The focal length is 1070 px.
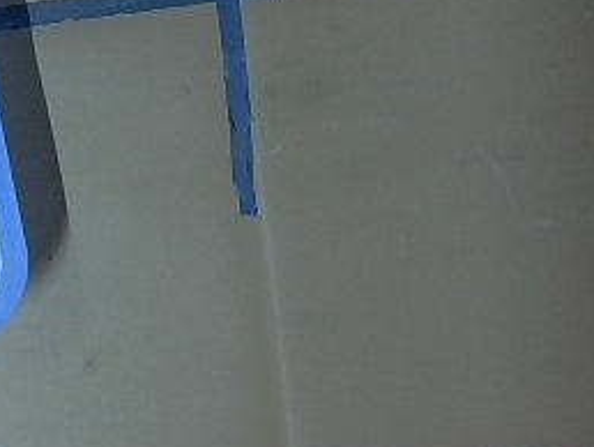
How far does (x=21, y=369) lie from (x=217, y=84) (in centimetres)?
16.0

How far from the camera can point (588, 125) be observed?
0.486m

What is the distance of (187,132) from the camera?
470 mm

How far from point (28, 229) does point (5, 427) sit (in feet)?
0.314

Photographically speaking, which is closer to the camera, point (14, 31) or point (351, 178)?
point (14, 31)

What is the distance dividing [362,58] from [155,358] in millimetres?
166

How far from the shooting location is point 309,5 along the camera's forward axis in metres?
0.461

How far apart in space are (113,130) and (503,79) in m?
0.173

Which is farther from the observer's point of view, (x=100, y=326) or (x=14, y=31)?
(x=100, y=326)

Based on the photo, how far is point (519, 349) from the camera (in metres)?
0.510

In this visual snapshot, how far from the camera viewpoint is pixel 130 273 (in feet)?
1.590

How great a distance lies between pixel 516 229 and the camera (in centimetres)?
49.6

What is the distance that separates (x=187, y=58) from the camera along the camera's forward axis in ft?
1.516

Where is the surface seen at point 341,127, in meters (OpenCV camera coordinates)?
(0.020, -0.042, 0.477)

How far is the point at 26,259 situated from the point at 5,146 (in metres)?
0.049

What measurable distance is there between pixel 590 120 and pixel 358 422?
0.173 metres

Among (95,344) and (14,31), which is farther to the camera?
(95,344)

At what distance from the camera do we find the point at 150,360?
0.496m

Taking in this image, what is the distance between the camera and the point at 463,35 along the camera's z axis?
0.471m

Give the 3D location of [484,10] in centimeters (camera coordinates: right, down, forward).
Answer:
(8.2, -9.3, 46.9)

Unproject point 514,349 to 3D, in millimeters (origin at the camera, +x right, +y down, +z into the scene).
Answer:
(99, 57, 510)
